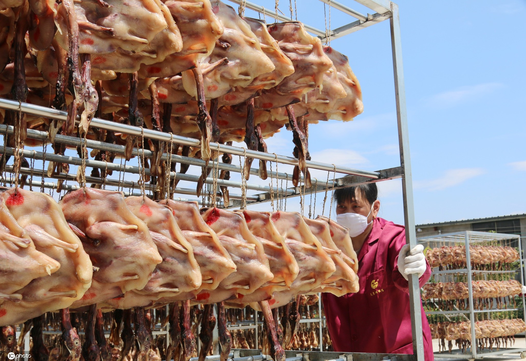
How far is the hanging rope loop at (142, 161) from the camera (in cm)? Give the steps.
Endpoints: (140, 126), (142, 196)
Real span ≈ 36.1 cm
Apparent span = √((142 − 140)² + (196 − 126)²) = 70 px
Focal length ≈ 520 px
Distance from the camera = focal length × real span ÷ apparent span = 520 × 36.1 ÷ 70 = 268.2 cm
